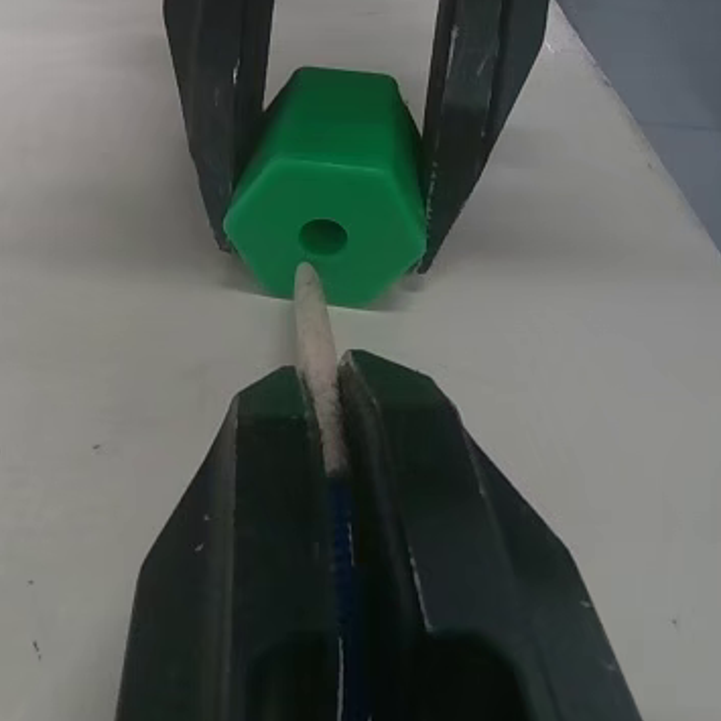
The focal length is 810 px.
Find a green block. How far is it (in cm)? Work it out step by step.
Location: (328, 193)
Endpoints: (241, 176), (425, 197)
Size in the image = sqrt((425 - 241)**2 + (197 - 176)**2) = 185 px
Actual size ~ 2.9 cm
Distance from the camera = focal length * actual size / size in the image = 810 * 2.9 / 185 = 12.7 cm
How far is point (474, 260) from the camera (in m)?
0.141
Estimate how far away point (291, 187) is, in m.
0.120
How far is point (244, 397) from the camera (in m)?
0.088
